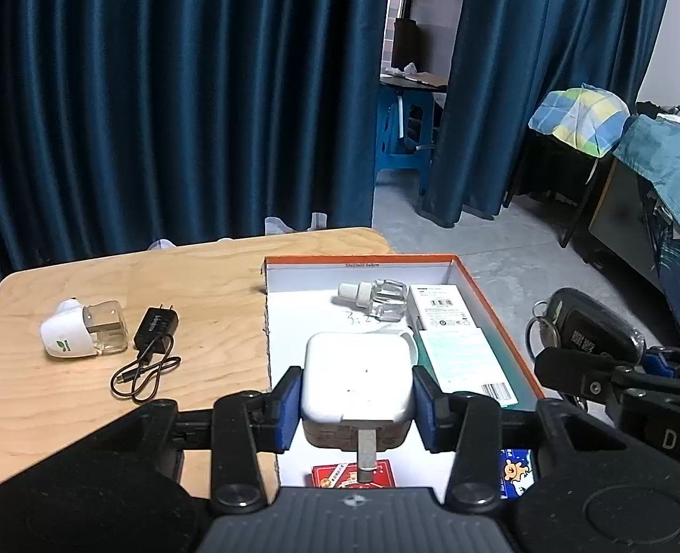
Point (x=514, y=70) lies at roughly 1.188 m from the camera.
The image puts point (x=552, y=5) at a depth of 1.097 m.
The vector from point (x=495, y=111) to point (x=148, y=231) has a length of 1.262 m.
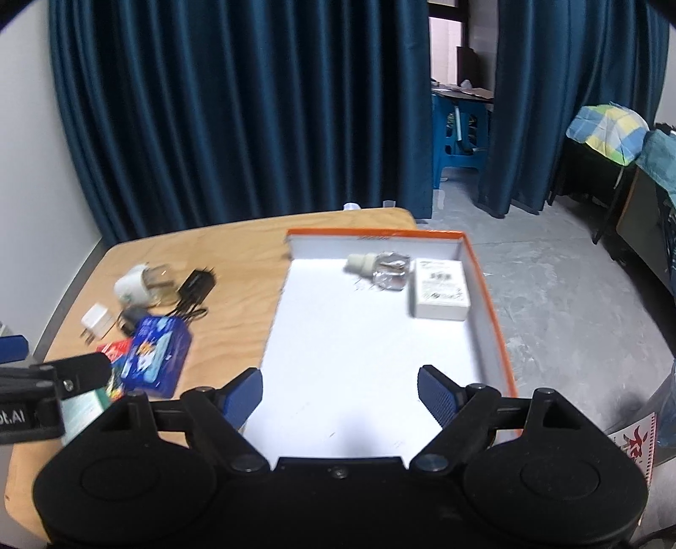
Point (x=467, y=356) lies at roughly 0.301 m from the camera.
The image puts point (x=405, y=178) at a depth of 1.066 m.
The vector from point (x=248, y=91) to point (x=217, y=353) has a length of 0.908 m.
